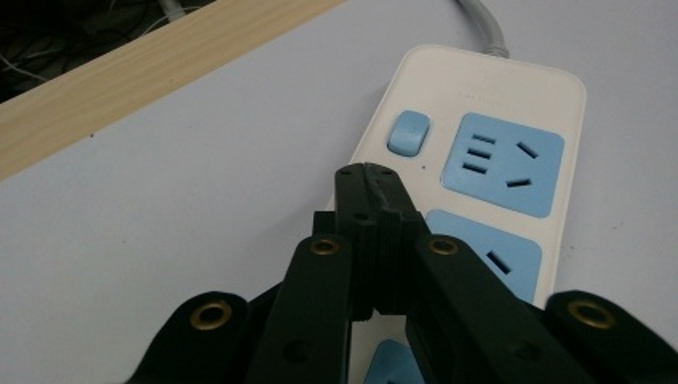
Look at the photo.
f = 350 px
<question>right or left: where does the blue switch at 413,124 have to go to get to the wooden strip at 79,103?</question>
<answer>Left.</answer>
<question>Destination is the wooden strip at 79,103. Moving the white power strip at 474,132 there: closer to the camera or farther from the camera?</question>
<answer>Farther.</answer>
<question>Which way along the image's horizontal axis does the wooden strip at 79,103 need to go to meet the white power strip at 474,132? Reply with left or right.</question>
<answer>Right.</answer>
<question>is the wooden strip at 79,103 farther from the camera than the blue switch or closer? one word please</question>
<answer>Farther.</answer>
